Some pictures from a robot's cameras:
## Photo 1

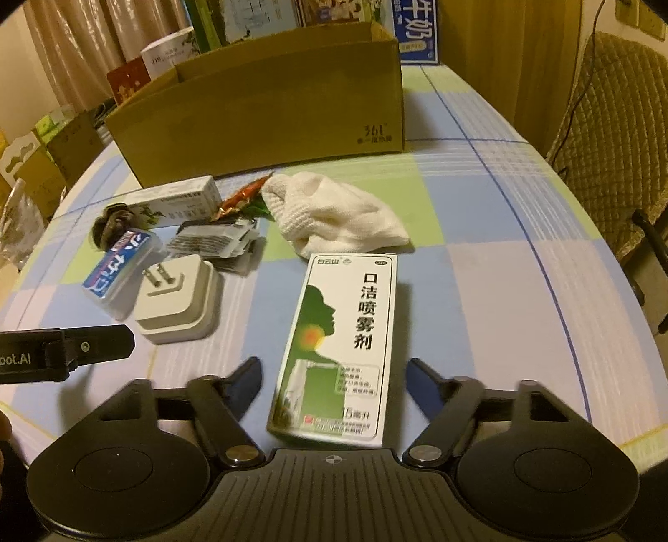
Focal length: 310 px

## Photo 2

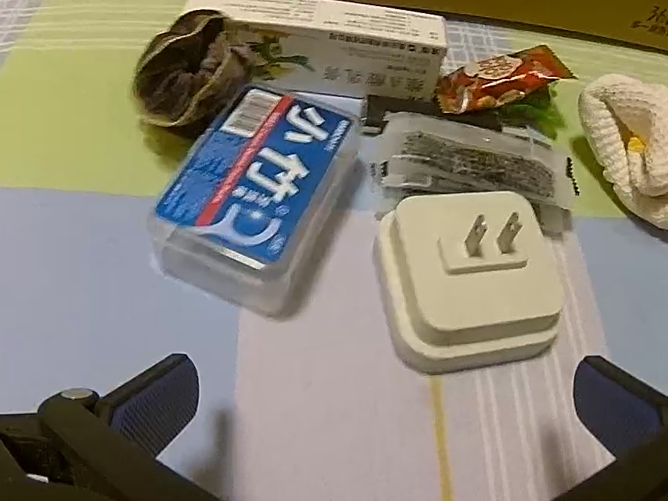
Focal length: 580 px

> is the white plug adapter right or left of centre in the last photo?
right
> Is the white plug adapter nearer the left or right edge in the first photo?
left
